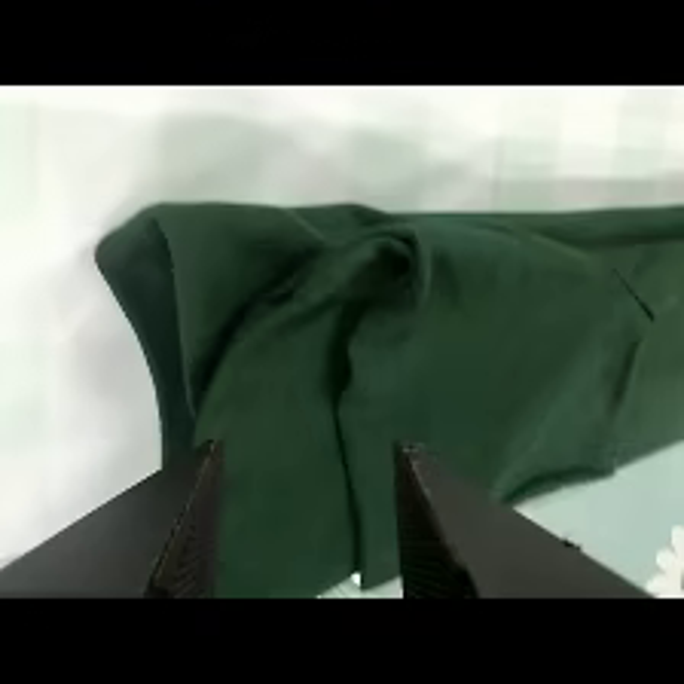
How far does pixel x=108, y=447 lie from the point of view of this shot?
Looks like 26.6 cm.

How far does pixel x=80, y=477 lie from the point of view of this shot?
Looks like 26.4 cm.

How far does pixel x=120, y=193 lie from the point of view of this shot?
Looks like 24.5 cm.

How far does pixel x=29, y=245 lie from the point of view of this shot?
Looks like 23.5 cm.

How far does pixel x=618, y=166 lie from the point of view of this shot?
Looks like 36.1 cm.

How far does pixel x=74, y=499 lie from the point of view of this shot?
Looks like 26.5 cm.

